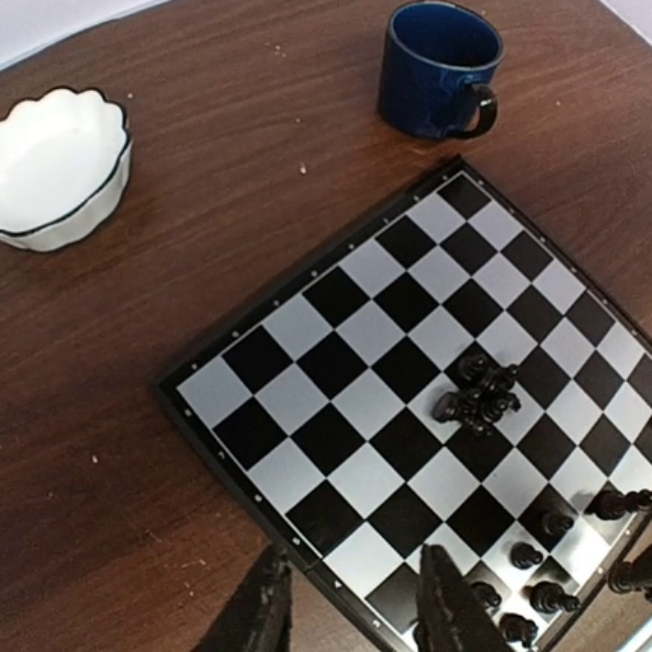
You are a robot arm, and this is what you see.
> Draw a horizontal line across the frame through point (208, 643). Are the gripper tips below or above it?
The gripper tips appear above point (208, 643) in the frame.
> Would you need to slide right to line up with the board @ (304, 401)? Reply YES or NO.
NO
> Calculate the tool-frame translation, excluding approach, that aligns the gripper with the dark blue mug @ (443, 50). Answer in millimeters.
The in-plane displacement from the gripper axis to the dark blue mug @ (443, 50) amounts to 74 millimeters to the right and 121 millimeters up.
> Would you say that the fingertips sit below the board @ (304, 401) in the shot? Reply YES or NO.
YES.
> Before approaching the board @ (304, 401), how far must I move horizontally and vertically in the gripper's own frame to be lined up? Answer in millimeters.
To line the gripper up with the board @ (304, 401) in its own frame, it should move 30 millimeters to the left and 85 millimeters down.
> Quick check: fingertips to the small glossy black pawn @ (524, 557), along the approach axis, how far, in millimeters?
The small glossy black pawn @ (524, 557) is 112 millimeters ahead.
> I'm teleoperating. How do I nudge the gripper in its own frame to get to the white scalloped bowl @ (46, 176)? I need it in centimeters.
The hand-frame displacement from the fingertips to the white scalloped bowl @ (46, 176) is 24.5 centimeters to the left, 3.6 centimeters up and 29.1 centimeters forward.
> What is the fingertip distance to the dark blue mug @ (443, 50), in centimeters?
Around 41.2 centimeters to the dark blue mug @ (443, 50).
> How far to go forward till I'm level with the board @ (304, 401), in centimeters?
Looks like 17.8 centimeters.
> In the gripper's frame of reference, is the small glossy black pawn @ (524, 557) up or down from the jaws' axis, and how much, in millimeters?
For the arm to point straight at the small glossy black pawn @ (524, 557), its up/down shift in the gripper frame is 152 millimeters down.
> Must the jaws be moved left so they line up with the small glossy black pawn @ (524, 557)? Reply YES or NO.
NO
